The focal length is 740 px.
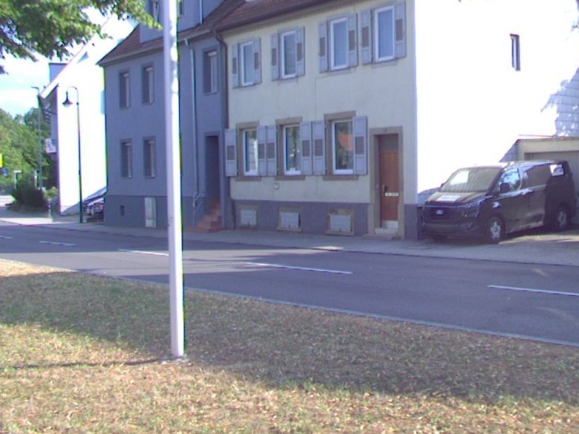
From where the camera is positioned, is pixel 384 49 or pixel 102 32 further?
pixel 384 49

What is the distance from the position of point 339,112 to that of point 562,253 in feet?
28.5

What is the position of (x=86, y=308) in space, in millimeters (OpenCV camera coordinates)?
(-2324, 1031, 9103)

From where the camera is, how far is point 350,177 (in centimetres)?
2148

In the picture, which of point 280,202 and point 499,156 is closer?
point 499,156

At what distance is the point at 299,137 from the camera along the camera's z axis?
24674 mm

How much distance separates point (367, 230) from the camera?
68.6 ft

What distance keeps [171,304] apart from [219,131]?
18299mm

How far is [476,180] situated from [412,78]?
10.5ft

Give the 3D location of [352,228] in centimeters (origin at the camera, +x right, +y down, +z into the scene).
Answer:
(186, 32, 2153)

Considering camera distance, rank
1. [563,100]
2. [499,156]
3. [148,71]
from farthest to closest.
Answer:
[148,71] > [563,100] > [499,156]

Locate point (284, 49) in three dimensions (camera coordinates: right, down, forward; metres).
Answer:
(-0.12, -5.27, 24.09)

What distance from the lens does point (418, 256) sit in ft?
54.1

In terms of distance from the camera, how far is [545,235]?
63.1ft

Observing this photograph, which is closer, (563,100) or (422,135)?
(422,135)

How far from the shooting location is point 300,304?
31.1ft

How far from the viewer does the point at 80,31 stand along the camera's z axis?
9527 mm

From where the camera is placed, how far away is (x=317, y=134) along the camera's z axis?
2262 centimetres

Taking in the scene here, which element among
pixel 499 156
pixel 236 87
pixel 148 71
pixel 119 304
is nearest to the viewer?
pixel 119 304

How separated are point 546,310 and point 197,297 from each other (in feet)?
14.1

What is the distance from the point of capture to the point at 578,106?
937 inches

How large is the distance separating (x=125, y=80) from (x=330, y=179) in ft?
48.9

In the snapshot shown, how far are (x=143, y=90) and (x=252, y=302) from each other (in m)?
24.4
